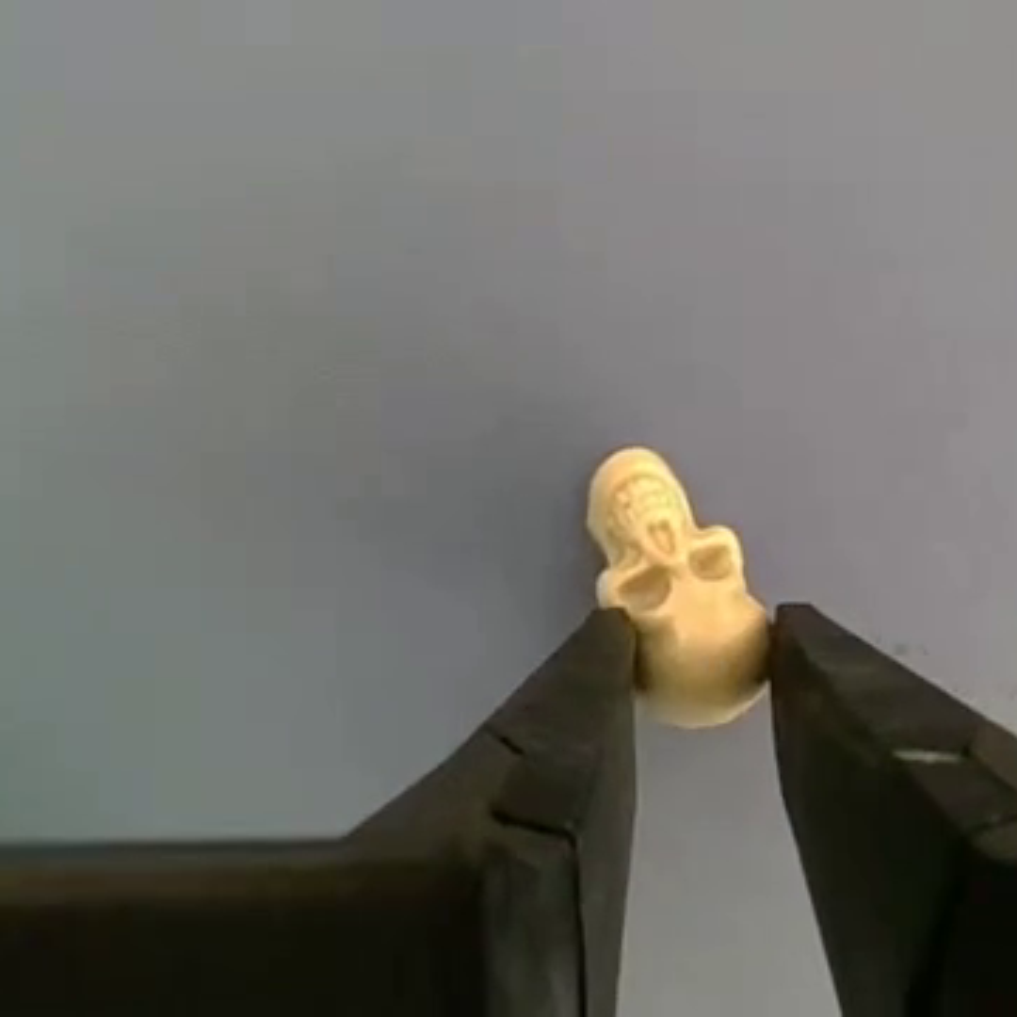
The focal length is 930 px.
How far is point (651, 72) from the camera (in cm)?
11.0
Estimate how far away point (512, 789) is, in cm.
6.4
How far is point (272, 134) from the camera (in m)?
0.10
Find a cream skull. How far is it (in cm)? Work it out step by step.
Pixel: (673, 577)
Opposite edges: (615, 457), (736, 715)
Size in pixels = √((736 − 615)² + (715 − 457)²) = 285 px
Real size ≈ 3.4 cm
Distance = focal length × real size ÷ size in pixels = 930 × 3.4 ÷ 285 = 11.1 cm
